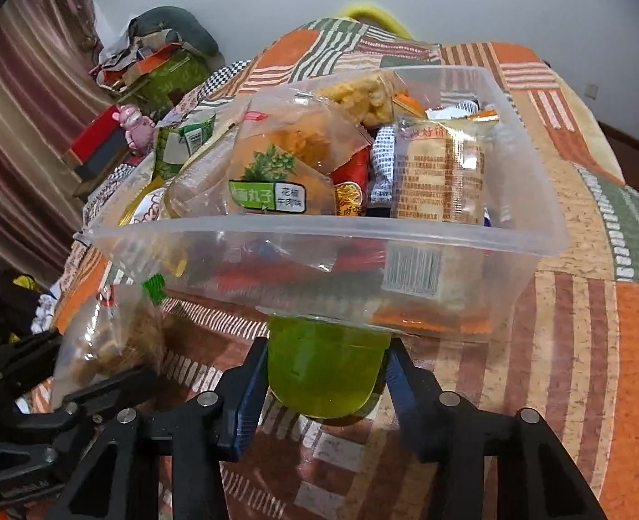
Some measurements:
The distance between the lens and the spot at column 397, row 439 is 10 centimeters.
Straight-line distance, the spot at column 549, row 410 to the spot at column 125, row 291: 20 centimeters.
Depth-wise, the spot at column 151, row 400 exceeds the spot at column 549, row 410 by 5 centimeters.
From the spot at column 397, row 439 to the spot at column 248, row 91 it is 63 centimeters.
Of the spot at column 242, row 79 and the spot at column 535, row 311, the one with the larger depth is the spot at column 242, row 79.
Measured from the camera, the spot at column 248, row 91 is 51 centimeters away.
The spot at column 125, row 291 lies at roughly 11 centimeters from the camera.
